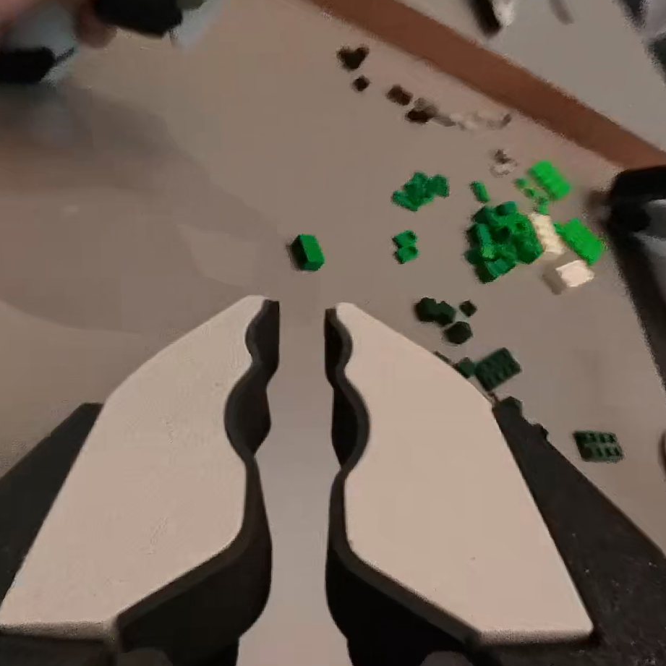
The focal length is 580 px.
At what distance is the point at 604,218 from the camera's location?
0.490m

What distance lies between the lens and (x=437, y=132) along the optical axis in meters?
0.422

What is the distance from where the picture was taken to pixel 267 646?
18.7 centimetres

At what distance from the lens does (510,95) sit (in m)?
0.499

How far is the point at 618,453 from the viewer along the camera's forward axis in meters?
0.330

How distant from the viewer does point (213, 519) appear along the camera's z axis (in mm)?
73

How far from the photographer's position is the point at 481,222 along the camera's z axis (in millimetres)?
382

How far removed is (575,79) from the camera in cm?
53.7

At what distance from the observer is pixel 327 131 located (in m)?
0.354
